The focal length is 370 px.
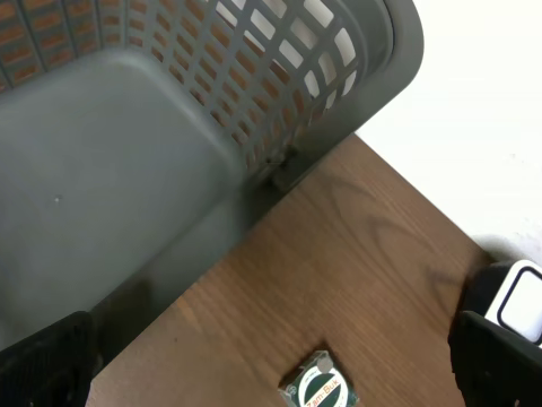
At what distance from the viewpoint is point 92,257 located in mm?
366

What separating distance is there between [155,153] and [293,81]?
0.590ft

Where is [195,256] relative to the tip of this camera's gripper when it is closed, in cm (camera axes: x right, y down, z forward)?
(-2.6, -1.5, 4.0)

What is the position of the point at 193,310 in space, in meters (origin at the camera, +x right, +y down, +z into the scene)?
(-0.084, 0.115, 0.396)

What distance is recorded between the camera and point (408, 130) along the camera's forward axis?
500mm

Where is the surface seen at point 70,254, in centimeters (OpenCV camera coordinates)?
(-19.8, 5.1, 36.0)

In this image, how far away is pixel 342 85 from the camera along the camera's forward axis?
0.27 m

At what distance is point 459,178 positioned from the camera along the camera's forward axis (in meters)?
0.50

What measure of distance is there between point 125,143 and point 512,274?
487mm

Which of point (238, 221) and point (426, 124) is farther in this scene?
point (426, 124)

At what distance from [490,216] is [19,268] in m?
0.58

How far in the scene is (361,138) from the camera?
0.56m

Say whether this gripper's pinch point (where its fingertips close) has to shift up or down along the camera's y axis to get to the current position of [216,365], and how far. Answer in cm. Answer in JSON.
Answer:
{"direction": "down", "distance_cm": 13.7}

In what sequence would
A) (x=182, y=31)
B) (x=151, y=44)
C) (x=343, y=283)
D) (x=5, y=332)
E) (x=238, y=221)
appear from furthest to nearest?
1. (x=343, y=283)
2. (x=151, y=44)
3. (x=182, y=31)
4. (x=5, y=332)
5. (x=238, y=221)

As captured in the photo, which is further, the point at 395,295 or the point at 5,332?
the point at 395,295

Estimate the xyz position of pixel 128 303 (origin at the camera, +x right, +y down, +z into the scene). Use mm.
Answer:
(-51, 36, 131)

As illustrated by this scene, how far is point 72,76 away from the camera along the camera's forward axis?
0.40 m

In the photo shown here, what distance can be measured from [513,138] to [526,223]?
13.6cm

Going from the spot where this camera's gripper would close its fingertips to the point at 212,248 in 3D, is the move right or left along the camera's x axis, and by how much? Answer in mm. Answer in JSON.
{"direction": "left", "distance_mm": 21}

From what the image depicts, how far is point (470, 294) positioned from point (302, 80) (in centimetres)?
38.6

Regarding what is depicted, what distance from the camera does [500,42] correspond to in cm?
36.1

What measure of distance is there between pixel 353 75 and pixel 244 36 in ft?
0.41

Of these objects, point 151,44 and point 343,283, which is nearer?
point 151,44

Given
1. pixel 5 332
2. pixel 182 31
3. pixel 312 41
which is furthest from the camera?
pixel 182 31

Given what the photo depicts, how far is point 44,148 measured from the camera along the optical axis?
37.4 centimetres

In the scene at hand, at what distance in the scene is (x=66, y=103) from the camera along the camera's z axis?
15.27 inches

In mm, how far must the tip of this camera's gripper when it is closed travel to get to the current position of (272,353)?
340
